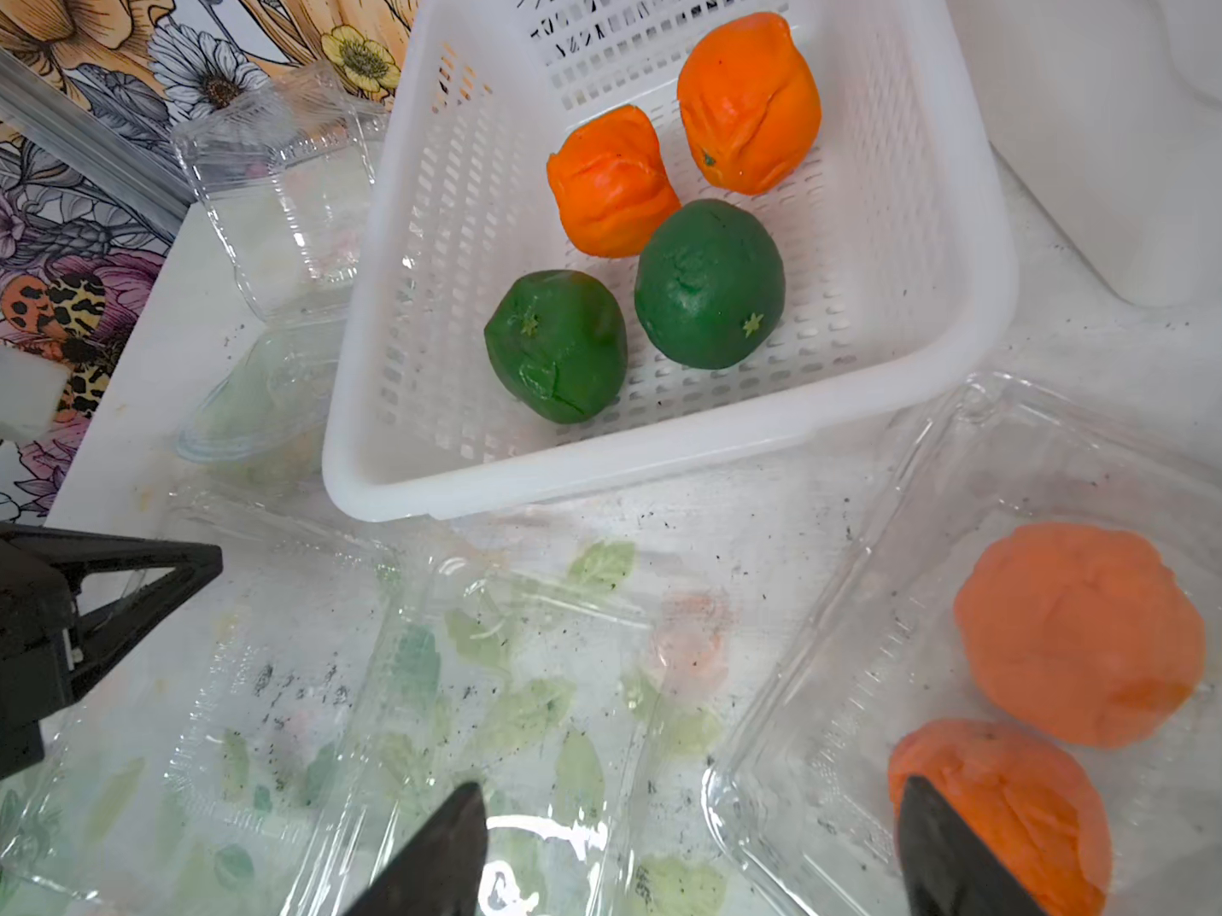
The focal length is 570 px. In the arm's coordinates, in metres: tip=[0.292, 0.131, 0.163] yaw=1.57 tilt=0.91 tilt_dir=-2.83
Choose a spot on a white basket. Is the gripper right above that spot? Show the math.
White basket: at (593, 475)
Where the gripper would land: (835, 760)
Error right in the picture ~ -0.056 m
Error up in the picture ~ 0.084 m
Picture right, in the arm's axes = (cos(yaw), sin(yaw)) = (cos(1.57), sin(1.57)) = (0.001, 1.000)
Picture up, in the arm's axes = (-sin(yaw), cos(yaw)) = (-1.000, 0.001)
Move = error right * picture right + error up * picture up = -0.056 * (0.001, 1.000) + 0.084 * (-1.000, 0.001) = (-0.084, -0.056) m
Goal = tip + move = (0.292, 0.131) + (-0.084, -0.056) = (0.208, 0.075) m
Length of the move = sqrt((-0.084)**2 + (-0.056)**2) = 0.101 m
Lined up (within 0.02 m)? 0.101 >= 0.02, so no
